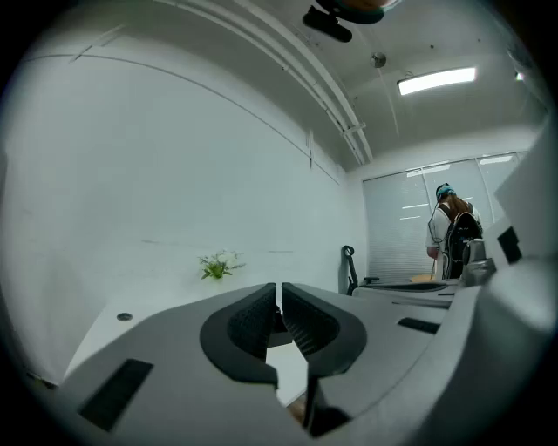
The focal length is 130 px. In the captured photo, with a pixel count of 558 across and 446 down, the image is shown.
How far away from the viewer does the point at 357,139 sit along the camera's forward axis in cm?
173.5

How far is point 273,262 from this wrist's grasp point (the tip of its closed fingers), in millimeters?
808

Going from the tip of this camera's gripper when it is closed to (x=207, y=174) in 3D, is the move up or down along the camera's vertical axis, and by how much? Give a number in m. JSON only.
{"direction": "up", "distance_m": 0.306}

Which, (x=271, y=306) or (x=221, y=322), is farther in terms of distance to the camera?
(x=271, y=306)

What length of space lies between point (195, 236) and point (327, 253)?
132.8cm

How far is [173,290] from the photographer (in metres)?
0.46

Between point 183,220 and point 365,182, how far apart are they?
2.68 metres

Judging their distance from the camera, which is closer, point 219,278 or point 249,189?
point 219,278

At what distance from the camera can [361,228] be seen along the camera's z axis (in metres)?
2.06

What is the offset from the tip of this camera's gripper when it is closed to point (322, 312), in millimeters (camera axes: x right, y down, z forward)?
(17, -1, -45)

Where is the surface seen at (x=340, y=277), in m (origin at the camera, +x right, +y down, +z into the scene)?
(0.873, 0.787, 1.681)

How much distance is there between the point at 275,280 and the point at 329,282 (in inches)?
34.59

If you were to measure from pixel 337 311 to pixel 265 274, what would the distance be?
82.8cm

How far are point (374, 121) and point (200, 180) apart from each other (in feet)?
10.63

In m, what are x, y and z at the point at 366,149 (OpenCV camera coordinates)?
(1.473, -1.218, 1.801)

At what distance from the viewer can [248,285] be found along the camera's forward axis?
73.0cm

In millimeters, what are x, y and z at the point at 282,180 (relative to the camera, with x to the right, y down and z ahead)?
(28, -333, 1033)

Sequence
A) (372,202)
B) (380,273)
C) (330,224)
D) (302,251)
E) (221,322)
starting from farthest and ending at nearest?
(372,202) > (380,273) > (330,224) > (302,251) > (221,322)

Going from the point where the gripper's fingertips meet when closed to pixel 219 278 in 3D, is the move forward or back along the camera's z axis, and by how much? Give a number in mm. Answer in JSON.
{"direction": "forward", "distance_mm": 427}

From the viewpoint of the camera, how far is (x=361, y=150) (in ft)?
6.28

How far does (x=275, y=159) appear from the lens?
1.01 metres

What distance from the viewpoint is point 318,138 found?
5.595 feet

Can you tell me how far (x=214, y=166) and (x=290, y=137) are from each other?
35.68 inches

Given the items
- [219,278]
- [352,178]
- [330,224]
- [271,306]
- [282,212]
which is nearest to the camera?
[271,306]

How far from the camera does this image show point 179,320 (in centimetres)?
4.9

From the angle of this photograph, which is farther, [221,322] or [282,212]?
[282,212]

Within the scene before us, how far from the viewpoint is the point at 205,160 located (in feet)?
2.04
